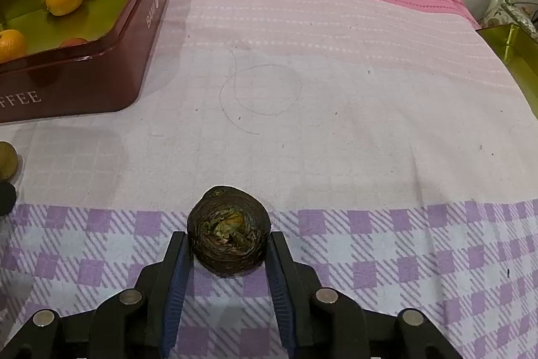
Estimate the distance between the camera and the shrivelled brown fruit @ x=227, y=226. Give it in meters.
0.112 meters from the camera.
the shrivelled brown fruit @ x=227, y=226 how wide
Give it in meters.
Roughly 0.035 meters.
